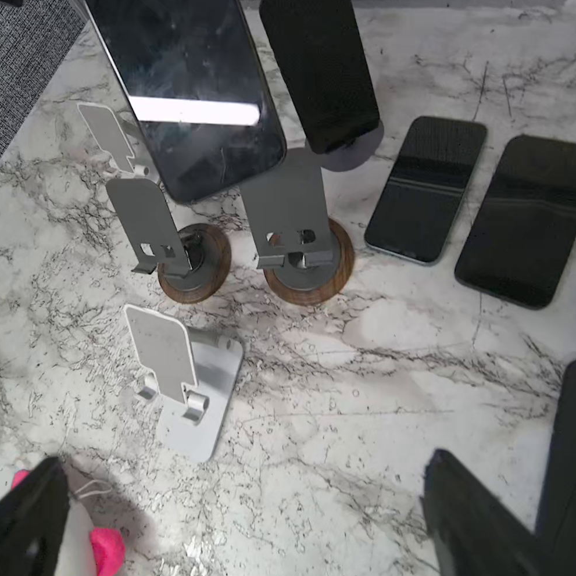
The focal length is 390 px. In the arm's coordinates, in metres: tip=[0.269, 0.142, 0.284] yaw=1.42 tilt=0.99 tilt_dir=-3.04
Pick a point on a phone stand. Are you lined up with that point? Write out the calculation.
Phone stand: at (303, 246)
Where the gripper would land if lowered vertically: (347, 473)
Error right in the image ≈ -0.007 m
Error up in the image ≈ 0.164 m
Image right, in the arm's axes = (cos(yaw), sin(yaw)) = (cos(1.42), sin(1.42)) = (0.150, 0.989)
Image up, in the arm's axes = (-sin(yaw), cos(yaw)) = (-0.989, 0.150)
Move = error right · image right + error up · image up = -0.007 · (0.150, 0.989) + 0.164 · (-0.989, 0.150) = (-0.163, 0.018) m
New position = tip + move = (0.269, 0.142) + (-0.163, 0.018) = (0.106, 0.160) m
Length of the move = √((-0.163)² + 0.018²) = 0.164 m
Lined up (within 0.02 m)? 0.164 ≥ 0.02, so no
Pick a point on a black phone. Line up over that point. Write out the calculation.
Black phone: at (517, 249)
Where the gripper would land if lowered vertically: (347, 473)
Error right in the image ≈ 0.163 m
Error up in the image ≈ 0.156 m
Image right, in the arm's axes = (cos(yaw), sin(yaw)) = (cos(1.42), sin(1.42)) = (0.150, 0.989)
Image up, in the arm's axes = (-sin(yaw), cos(yaw)) = (-0.989, 0.150)
Move = error right · image right + error up · image up = 0.163 · (0.150, 0.989) + 0.156 · (-0.989, 0.150) = (-0.130, 0.185) m
New position = tip + move = (0.269, 0.142) + (-0.130, 0.185) = (0.139, 0.327) m
Length of the move = √((-0.130)² + 0.185²) = 0.226 m
Lined up to begin with (within 0.02 m)? 0.226 ≥ 0.02, so no
